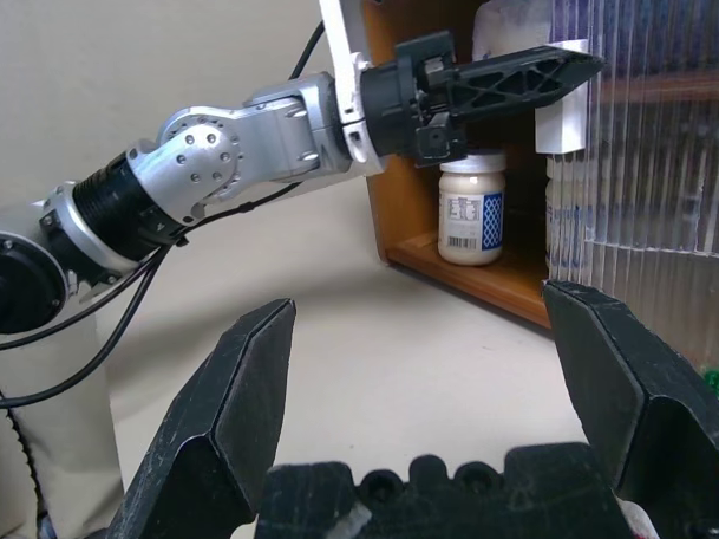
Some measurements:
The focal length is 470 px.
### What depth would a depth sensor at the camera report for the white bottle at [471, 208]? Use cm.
36.7 centimeters

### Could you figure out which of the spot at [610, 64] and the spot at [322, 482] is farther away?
the spot at [610, 64]

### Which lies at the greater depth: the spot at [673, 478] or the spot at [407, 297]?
the spot at [407, 297]

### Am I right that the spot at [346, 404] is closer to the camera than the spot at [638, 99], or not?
no

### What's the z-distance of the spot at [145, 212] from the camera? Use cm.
26.2 centimeters

